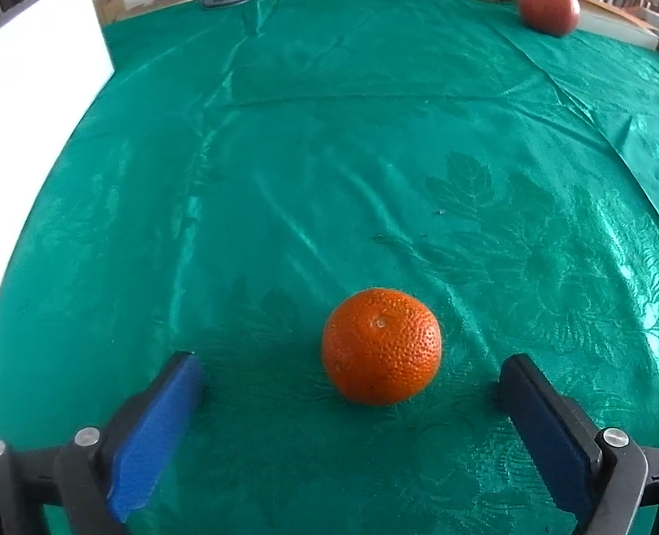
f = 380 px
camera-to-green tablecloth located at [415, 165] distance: 0.17 m
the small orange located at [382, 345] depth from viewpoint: 0.09 m
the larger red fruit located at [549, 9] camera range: 0.26 m
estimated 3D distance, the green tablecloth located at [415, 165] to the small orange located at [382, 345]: 0.10 m
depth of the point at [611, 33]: 0.31 m
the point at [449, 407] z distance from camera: 0.11 m
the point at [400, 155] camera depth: 0.17 m
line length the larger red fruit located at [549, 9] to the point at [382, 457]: 0.40 m
